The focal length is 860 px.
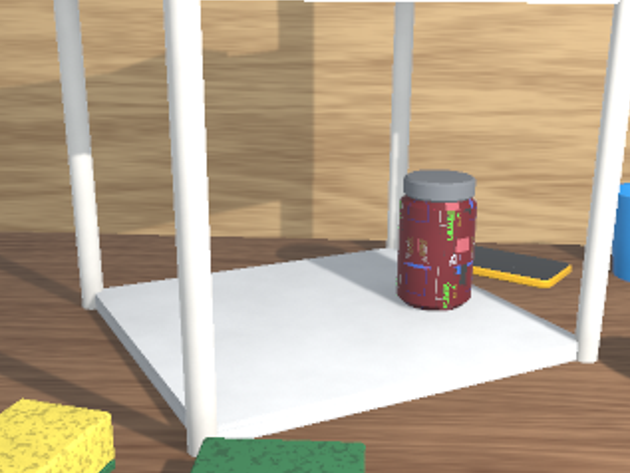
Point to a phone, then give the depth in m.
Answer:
(519,267), 0.819 m

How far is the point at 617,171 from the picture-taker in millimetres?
586

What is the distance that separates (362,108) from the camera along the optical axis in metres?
1.052

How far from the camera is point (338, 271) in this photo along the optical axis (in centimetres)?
78.5

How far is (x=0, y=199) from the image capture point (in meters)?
1.112

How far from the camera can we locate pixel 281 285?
0.747m

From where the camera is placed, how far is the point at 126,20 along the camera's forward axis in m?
1.043

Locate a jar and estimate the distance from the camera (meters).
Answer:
[436,239], 0.665 meters

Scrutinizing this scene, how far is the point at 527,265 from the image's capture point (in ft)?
2.706
